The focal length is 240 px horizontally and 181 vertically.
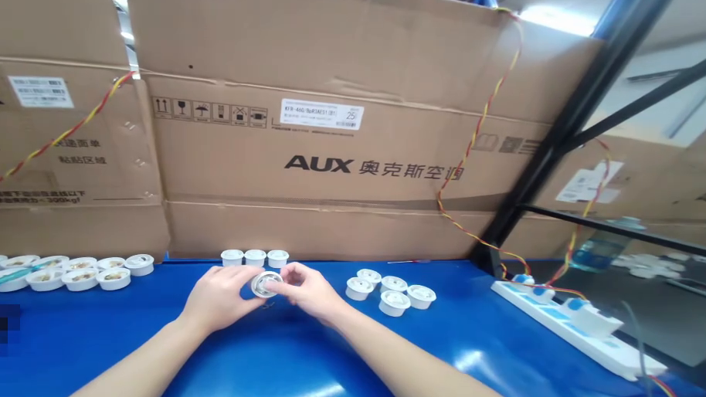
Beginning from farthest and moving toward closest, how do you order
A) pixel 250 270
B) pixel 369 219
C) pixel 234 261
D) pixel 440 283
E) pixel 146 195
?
pixel 440 283 > pixel 369 219 > pixel 234 261 > pixel 146 195 > pixel 250 270

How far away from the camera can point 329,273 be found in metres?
0.619

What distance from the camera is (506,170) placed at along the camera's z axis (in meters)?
0.669

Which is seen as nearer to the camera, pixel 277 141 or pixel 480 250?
pixel 277 141

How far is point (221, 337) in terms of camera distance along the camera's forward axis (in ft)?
0.943

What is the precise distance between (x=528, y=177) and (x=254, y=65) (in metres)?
0.648

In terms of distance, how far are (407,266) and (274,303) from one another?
406 millimetres

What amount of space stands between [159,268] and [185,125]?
38.3 centimetres

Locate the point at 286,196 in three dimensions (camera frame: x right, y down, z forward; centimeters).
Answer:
(-13.7, -0.5, 48.5)

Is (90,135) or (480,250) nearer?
(90,135)

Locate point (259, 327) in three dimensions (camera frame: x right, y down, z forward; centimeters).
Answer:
(-13.9, 26.0, 32.5)

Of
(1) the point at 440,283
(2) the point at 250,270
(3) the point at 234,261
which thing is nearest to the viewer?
(2) the point at 250,270

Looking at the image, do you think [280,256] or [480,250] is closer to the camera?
[280,256]

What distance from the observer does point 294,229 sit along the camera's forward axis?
0.528m

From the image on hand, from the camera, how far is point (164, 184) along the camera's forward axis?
1.315 feet

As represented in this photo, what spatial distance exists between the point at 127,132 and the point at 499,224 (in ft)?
2.770

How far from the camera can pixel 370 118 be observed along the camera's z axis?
48.1 cm

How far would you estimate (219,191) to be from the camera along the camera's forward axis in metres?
0.434

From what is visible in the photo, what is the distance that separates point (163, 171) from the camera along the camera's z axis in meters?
0.395

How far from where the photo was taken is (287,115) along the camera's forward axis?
16.84 inches

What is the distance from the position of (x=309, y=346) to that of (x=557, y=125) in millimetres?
738

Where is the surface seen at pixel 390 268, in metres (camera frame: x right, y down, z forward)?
(0.093, 0.246, 0.669)

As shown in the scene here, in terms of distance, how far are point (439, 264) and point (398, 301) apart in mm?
307
